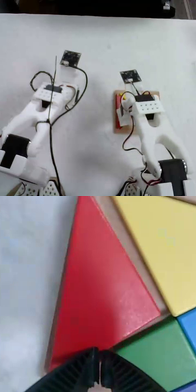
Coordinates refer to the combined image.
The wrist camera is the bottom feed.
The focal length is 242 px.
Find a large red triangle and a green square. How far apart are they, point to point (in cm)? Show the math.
Large red triangle: at (99, 300), depth ~ 11.4 cm
Green square: at (161, 354), depth ~ 12.2 cm
Difference across the image ~ 4.1 cm
Depth difference = 12.2 - 11.4 = 0.8 cm
Distance = sqrt(difference across the image**2 + depth difference**2) = sqrt(4.1**2 + 0.8**2) = 4.2 cm
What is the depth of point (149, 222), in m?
0.101
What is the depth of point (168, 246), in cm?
10.5
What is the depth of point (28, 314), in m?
0.123
